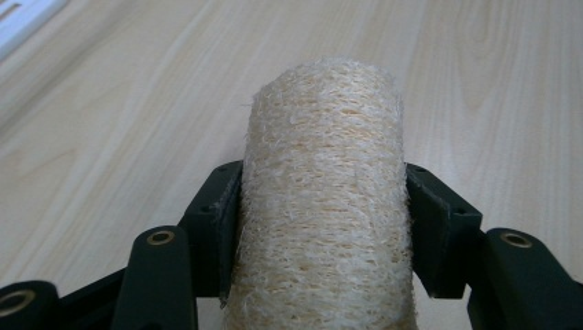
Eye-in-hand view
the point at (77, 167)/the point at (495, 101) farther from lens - the point at (495, 101)
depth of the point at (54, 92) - 0.14 m
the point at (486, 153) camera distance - 0.15 m
